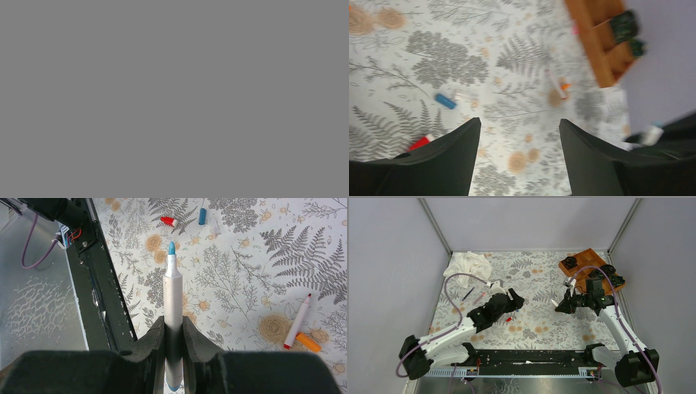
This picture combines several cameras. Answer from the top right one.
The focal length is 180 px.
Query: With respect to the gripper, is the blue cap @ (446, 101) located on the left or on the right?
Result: left
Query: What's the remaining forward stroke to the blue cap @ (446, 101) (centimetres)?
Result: 9.1 centimetres
